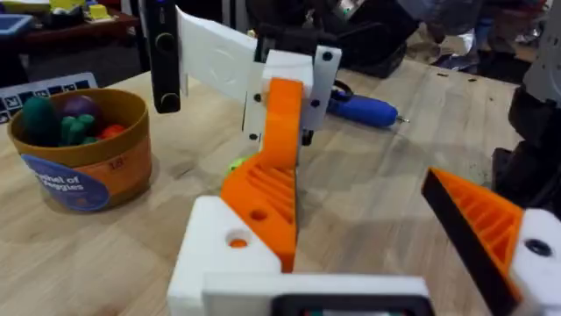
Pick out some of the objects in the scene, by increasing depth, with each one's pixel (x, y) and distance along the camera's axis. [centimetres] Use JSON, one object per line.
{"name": "brown toy basket", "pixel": [102, 174], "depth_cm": 34.3}
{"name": "small green object", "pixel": [41, 125], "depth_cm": 34.7}
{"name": "small green object", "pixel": [76, 132], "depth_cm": 34.9}
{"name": "small green object", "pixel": [67, 122], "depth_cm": 35.0}
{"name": "small green object", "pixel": [88, 119], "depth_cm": 35.9}
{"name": "purple toy vegetable", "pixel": [76, 106], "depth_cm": 38.0}
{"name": "red toy vegetable", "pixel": [111, 131], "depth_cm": 39.9}
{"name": "blue screwdriver", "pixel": [359, 109], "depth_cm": 56.9}

